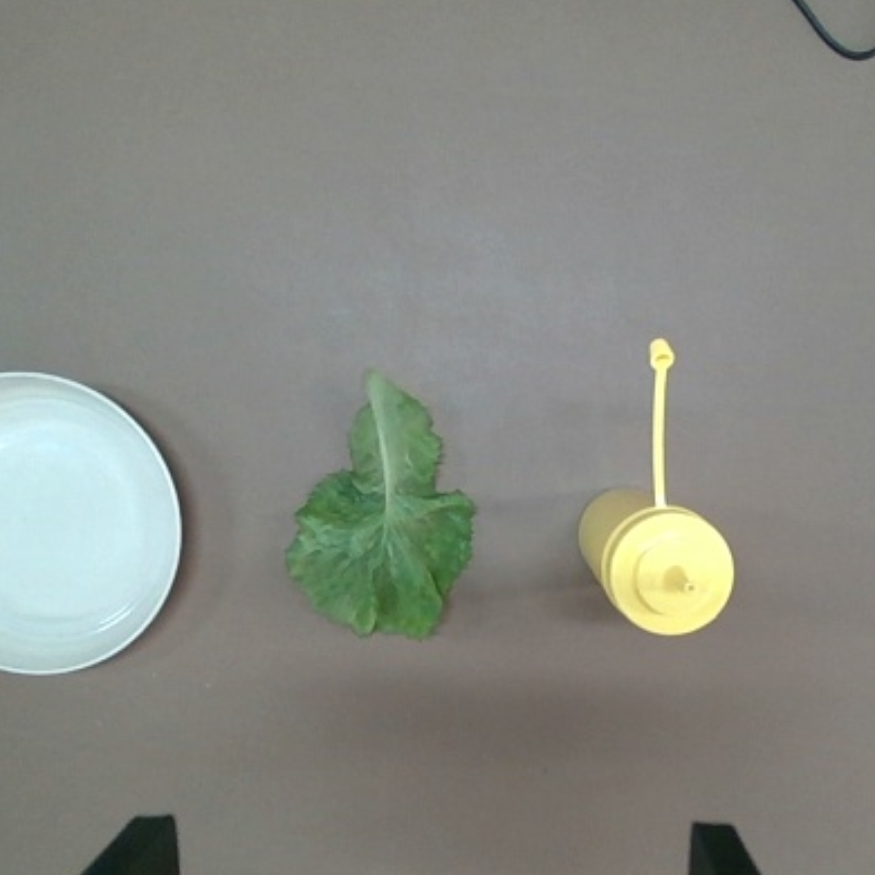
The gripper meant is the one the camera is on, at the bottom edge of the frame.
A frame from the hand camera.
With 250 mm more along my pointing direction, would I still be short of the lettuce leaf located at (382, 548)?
Yes.

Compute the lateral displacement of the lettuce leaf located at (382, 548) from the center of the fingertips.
Left: 2.4 in.

